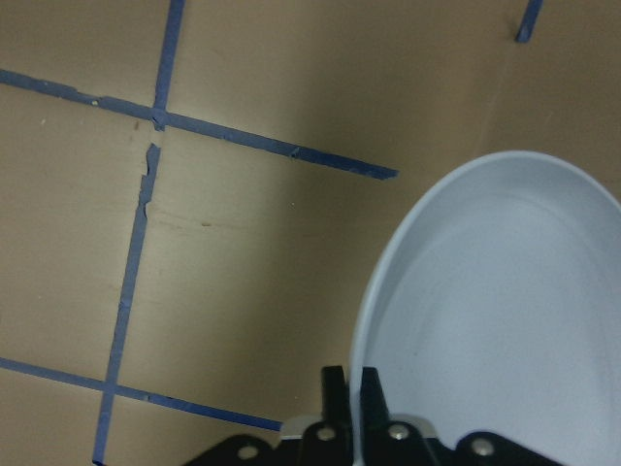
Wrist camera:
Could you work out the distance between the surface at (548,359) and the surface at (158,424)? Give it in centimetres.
About 33.7 centimetres, straight-line.
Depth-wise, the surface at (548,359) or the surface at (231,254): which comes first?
the surface at (548,359)
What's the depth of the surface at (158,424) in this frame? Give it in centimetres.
Somewhere near 40.3 centimetres.
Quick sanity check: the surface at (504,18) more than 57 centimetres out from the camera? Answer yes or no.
No
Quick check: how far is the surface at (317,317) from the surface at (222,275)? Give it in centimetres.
About 8.6 centimetres.
